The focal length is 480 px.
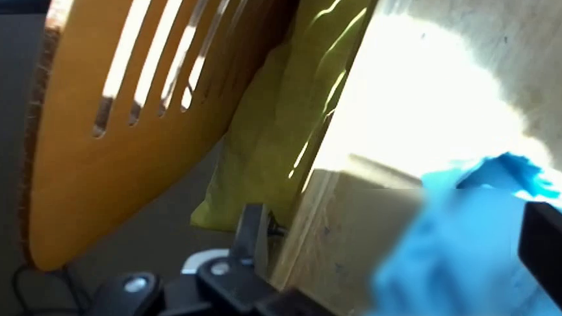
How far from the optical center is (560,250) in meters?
0.13

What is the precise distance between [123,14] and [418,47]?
0.18 meters

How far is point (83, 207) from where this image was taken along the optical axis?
37.0 cm

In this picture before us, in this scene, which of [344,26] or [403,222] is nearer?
[403,222]

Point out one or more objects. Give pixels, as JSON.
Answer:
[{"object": "yellow bag", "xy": [291, 119]}, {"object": "cloth", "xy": [460, 261]}]

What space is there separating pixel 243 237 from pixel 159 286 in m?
0.03

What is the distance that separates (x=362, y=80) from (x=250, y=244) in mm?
205

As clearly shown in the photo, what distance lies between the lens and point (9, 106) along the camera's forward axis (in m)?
1.23

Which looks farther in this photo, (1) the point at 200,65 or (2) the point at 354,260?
(1) the point at 200,65

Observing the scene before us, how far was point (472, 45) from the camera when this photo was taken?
0.982 feet

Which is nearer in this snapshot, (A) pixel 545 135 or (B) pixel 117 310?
(B) pixel 117 310

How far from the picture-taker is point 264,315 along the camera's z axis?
0.09 metres

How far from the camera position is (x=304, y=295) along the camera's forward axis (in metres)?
0.10

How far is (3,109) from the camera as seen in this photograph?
1.23m

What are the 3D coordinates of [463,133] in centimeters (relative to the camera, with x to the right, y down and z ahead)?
(12.4, -1.6, 31.7)

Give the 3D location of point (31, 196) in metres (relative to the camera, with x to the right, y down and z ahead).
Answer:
(-0.156, 0.024, 0.309)

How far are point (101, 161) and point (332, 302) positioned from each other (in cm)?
20.4

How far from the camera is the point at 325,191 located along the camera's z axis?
333 millimetres
